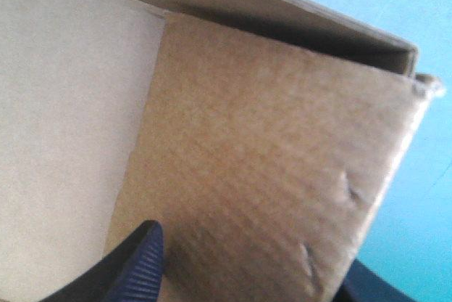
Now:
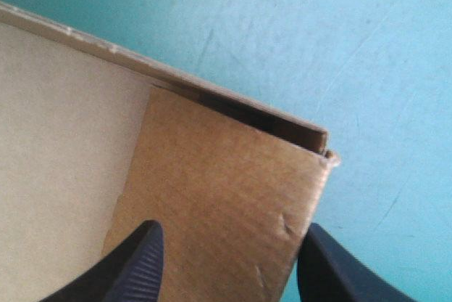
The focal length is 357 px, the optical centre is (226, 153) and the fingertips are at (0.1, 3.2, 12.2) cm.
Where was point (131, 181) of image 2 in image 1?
[143, 134]
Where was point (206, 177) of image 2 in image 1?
[234, 123]
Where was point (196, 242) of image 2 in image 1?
[220, 208]
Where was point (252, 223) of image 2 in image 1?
[298, 184]
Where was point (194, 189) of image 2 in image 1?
[218, 140]
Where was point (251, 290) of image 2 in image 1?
[294, 277]
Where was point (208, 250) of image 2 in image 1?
[234, 220]
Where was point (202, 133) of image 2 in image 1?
[230, 65]
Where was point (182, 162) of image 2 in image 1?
[204, 105]
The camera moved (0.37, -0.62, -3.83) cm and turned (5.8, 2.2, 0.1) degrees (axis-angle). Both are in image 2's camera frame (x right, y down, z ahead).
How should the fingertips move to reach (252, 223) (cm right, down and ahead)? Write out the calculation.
Match in image 1: (298, 184)
Lens distortion: small
Without the rotation = (298, 184) rotated by (-5.8, -2.2, -0.1) degrees = (285, 220)
Parallax in x = 285 − 252 = 33 px
Pixels from centre = 285 − 226 = 59 px
Depth = (focal length × move right − pixels from centre × move ahead) / parallax = (357 × 0.37 − 59 × (-3.83)) / 33 = (132.09 − (-225.97)) / 33 = 358.06 / 33 = 10.9 cm
Right of the camera = (x − centre x) × depth / focal length = (252 − 226) × 10.9 / 357 = 0.8 cm
Down from the camera = (y − centre y) × depth / focal length = (223 − 153) × 10.9 / 357 = 2.1 cm
From the fingertips = (right, down, depth) − fingertips = (0.8, 2.1, 10.9) − (0.1, 3.2, 12.2) = (0.7, -1.1, -1.3) cm
Between the fingers? maybe
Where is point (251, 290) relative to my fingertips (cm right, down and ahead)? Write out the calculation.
Match in image 1: (294, 277)
Lens distortion: small
Without the rotation = (294, 277) rotated by (-5.8, -2.2, -0.1) degrees = (283, 318)
Parallax in x = 283 − 251 = 32 px
Pixels from centre = 283 − 226 = 57 px
Depth = (focal length × move right − pixels from centre × move ahead) / parallax = (357 × 0.37 − 57 × (-3.83)) / 32 = (132.09 − (-218.31)) / 32 = 350.4 / 32 = 10.9 cm
Right of the camera = (x − centre x) × depth / focal length = (251 − 226) × 10.9 / 357 = 0.8 cm
Down from the camera = (y − centre y) × depth / focal length = (290 − 153) × 10.9 / 357 = 4.2 cm
From the fingertips = (right, down, depth) − fingertips = (0.8, 4.2, 10.9) − (0.1, 3.2, 12.2) = (0.7, 1.0, -1.3) cm
Between the fingers? yes
